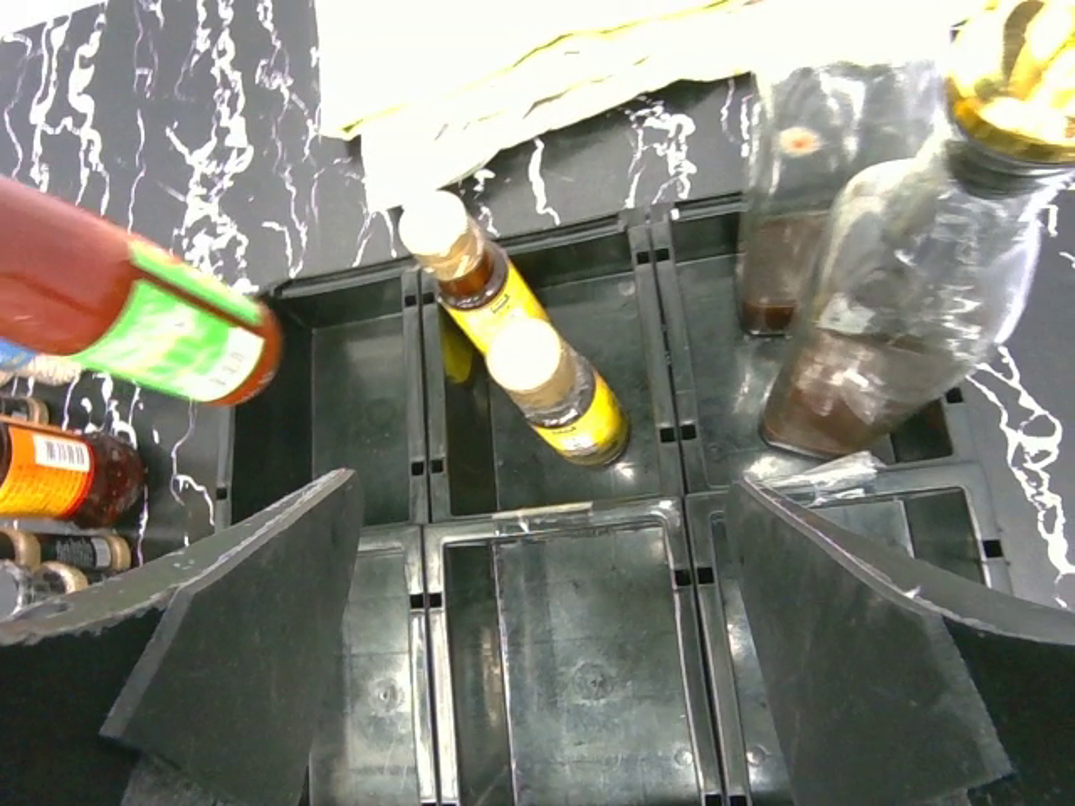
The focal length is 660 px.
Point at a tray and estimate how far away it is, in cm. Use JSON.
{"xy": [568, 687], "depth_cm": 35.3}
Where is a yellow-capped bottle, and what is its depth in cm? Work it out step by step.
Location: (482, 289)
Opposite edges: (438, 288), (498, 247)
Size in the image = √((498 - 438)² + (288 - 247)²) = 73 px
Actual size ≈ 3.3 cm
Distance from the camera = focal length · actual size / size in the image = 660 · 3.3 / 73 = 29.8 cm
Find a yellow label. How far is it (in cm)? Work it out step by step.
Location: (516, 301)
Opposite edges: (467, 333), (529, 290)
Size in the image = √((529 - 467)² + (333 - 290)²) = 75 px
Actual size ≈ 3.8 cm
Distance from the camera = focal length · actual size / size in the image = 660 · 3.8 / 75 = 33.4 cm
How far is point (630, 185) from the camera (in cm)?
41.9
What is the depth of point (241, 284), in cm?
47.0
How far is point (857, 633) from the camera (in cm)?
8.5
